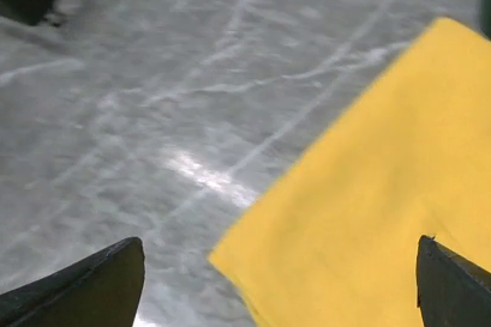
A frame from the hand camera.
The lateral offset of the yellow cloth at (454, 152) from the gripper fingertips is eleven centimetres to the right.
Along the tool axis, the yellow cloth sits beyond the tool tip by fifteen centimetres.
